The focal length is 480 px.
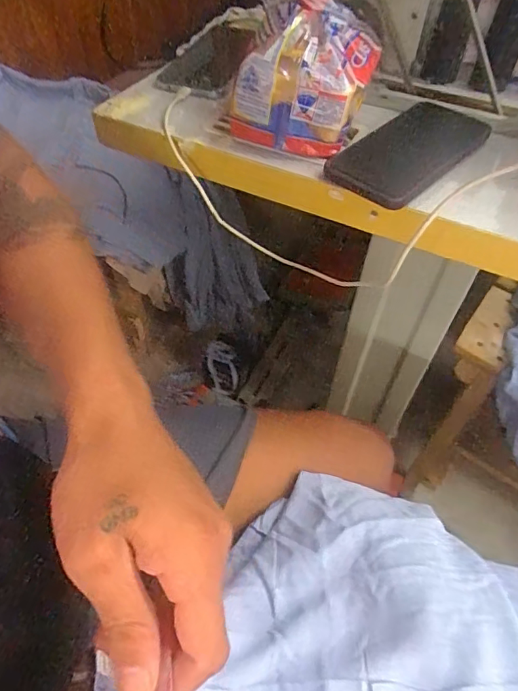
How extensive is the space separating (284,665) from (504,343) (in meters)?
0.50

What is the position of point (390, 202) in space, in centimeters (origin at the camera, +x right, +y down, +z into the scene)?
(10.5, -11.5, 37.6)

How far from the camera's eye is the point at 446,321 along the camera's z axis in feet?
1.89

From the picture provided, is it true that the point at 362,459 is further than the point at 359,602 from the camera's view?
Yes

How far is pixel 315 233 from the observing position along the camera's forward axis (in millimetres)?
462

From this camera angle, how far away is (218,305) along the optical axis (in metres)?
1.01

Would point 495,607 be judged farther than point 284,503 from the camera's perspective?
No

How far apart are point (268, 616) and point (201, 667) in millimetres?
180

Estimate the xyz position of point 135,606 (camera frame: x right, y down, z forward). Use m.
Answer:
(-0.056, 0.117, 0.223)

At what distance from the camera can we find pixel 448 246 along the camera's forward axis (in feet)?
1.27

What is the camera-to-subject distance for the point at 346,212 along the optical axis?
1.367 feet

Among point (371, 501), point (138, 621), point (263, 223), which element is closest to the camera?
point (138, 621)

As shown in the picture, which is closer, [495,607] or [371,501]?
[495,607]

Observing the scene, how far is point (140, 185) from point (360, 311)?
0.47 m

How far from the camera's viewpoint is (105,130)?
475 millimetres

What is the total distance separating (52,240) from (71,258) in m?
0.02

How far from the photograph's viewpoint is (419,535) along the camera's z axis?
1.343 ft

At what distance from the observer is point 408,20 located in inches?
19.19

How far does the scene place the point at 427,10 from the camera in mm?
458

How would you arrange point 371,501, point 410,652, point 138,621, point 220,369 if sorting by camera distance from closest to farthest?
point 138,621 → point 410,652 → point 371,501 → point 220,369

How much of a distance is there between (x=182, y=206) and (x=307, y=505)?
1.965 feet

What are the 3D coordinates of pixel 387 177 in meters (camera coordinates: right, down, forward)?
(0.109, -0.143, 0.397)

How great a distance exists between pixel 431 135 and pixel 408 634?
1.342 feet
